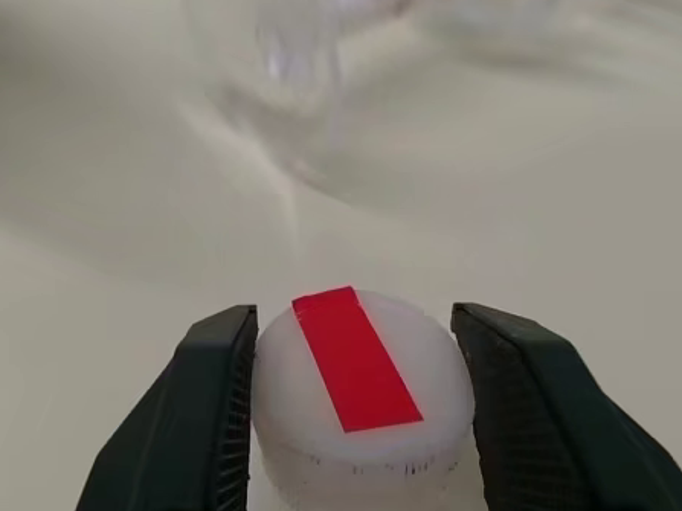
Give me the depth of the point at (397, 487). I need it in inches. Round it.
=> 3
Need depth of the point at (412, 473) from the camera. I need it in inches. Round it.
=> 3
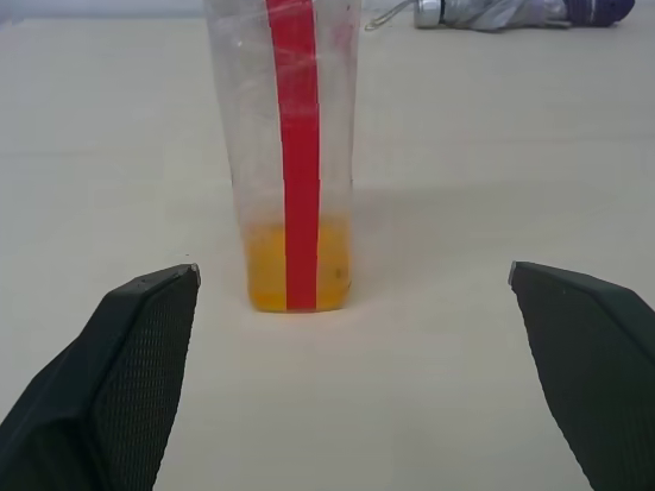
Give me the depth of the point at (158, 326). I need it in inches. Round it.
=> 3
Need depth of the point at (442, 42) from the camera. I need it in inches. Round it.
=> 19
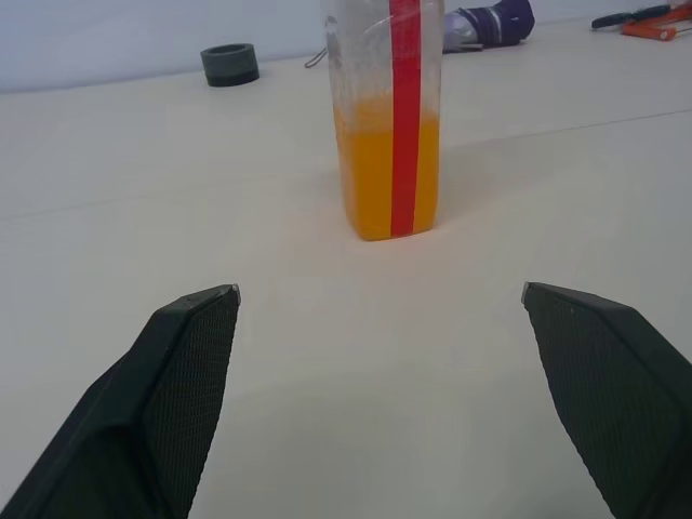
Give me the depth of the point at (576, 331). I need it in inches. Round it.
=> 3
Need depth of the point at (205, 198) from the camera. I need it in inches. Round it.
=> 11
